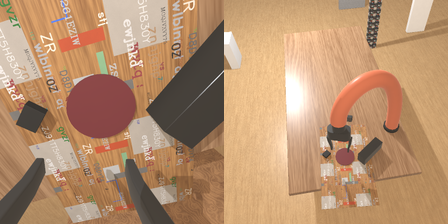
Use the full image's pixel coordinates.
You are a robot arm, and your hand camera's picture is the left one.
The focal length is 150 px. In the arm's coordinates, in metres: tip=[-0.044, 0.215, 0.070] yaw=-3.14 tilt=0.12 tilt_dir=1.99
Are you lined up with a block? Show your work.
Block: pixel (31, 116)
Spot straight below the gripper: (86, 120)
Offset right in the image ≈ -0.075 m
Offset up in the image ≈ 0.013 m
Image right, in the arm's axes = (cos(yaw), sin(yaw)) = (cos(-3.14), sin(-3.14)) = (-1.000, -0.002)
Image up, in the arm's axes = (-sin(yaw), cos(yaw)) = (0.002, -1.000)
Move = offset right × image right + offset up × image up = -0.075 × (-1.000, -0.002) + 0.013 × (0.002, -1.000) = (0.075, -0.013) m
Goal = tip + move = (-0.044, 0.215) + (0.075, -0.013) = (0.031, 0.202) m
Length of the move = √(0.075² + (-0.013)²) = 0.076 m
Lined up (within 0.02 m)? 0.076 ≥ 0.02, so no
